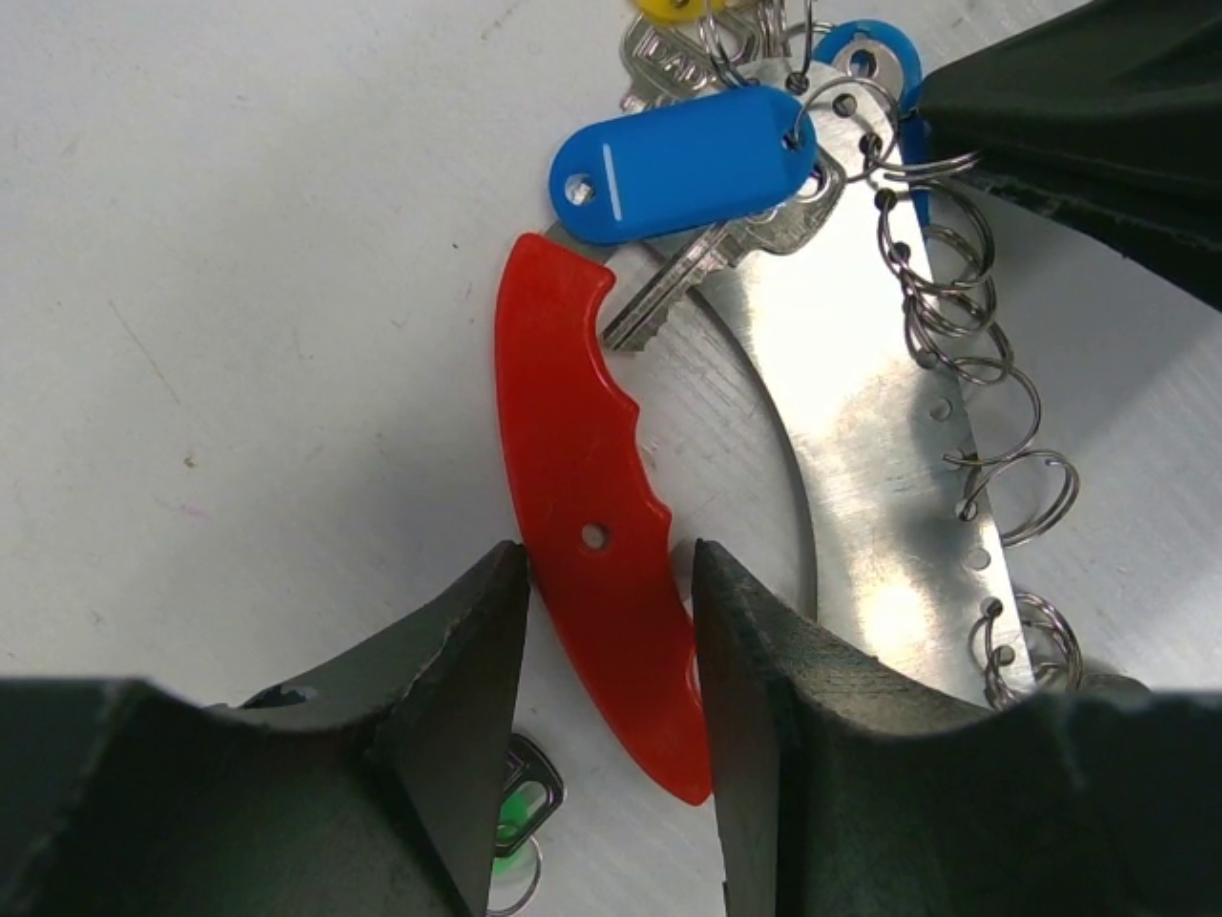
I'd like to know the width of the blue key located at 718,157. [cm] 2.2 cm or so.
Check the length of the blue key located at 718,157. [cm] 5.1 cm end to end.
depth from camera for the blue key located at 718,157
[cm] It's roughly 13.6 cm from the lens.
